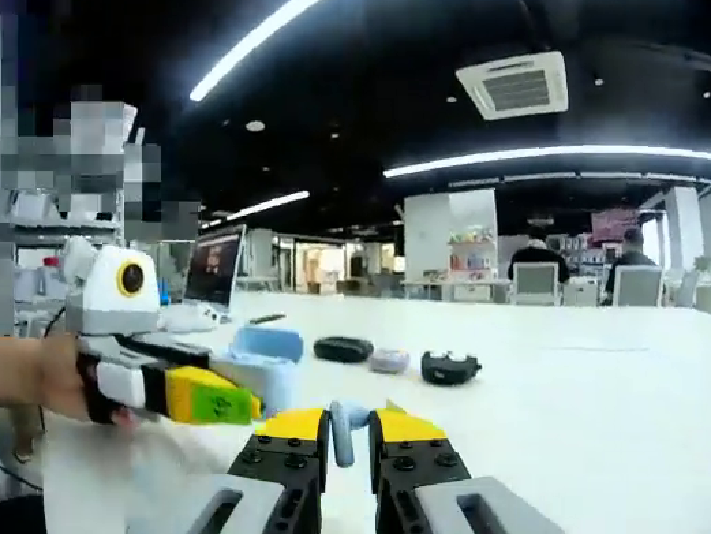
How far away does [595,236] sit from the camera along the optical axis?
227.2 cm

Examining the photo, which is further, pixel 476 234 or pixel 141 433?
pixel 476 234

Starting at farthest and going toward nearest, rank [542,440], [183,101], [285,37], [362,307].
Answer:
[183,101] → [285,37] → [362,307] → [542,440]

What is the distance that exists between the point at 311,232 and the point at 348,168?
1.800 meters

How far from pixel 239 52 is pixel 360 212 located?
427.8 centimetres

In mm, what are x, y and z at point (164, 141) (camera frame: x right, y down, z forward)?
(-2468, -1650, 2880)

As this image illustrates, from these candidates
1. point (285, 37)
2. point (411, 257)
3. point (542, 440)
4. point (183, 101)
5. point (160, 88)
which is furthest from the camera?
point (411, 257)

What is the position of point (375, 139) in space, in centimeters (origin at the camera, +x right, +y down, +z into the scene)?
(25.9, -160.0, 337.9)

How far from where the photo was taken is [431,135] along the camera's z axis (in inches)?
124.65

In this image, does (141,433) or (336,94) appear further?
(336,94)

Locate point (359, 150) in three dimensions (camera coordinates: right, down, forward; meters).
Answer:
(0.057, -1.572, 3.685)

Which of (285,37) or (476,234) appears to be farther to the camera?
(476,234)

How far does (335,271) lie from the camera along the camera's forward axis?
5606mm

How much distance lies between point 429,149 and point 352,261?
9.080 ft

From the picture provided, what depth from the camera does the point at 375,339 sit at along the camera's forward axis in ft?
1.735

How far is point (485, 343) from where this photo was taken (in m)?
0.460

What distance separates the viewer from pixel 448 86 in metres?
2.177

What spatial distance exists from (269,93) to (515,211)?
16.200 feet

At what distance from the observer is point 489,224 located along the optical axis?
12.382 ft

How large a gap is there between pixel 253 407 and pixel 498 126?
3.520m

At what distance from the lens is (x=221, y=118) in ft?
8.861

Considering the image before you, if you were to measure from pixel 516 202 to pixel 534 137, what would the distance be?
101.62 inches

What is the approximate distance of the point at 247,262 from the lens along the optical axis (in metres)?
5.607
